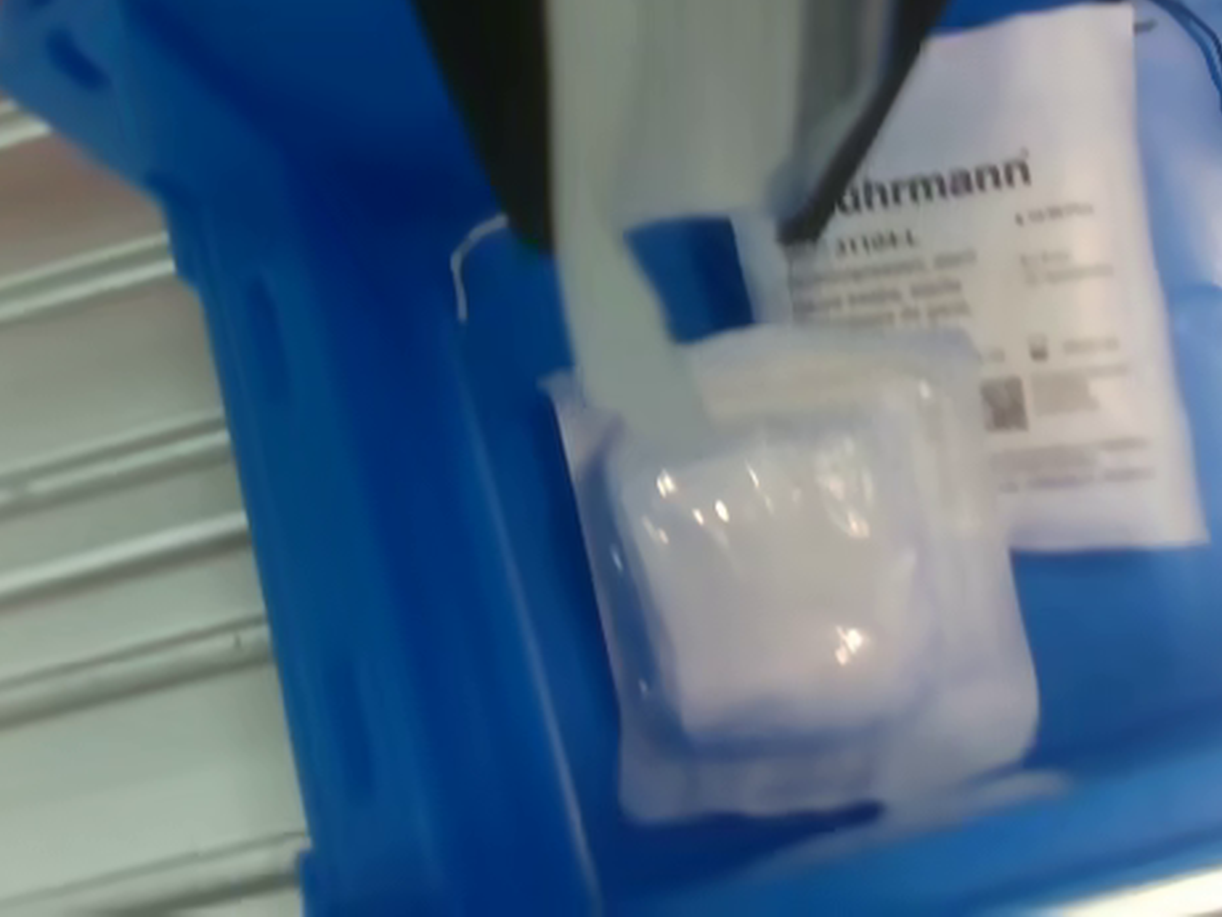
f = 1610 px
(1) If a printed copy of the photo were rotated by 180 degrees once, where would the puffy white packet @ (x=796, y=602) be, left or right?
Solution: Left.
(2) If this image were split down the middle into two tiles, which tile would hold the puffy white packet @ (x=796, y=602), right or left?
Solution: Right.
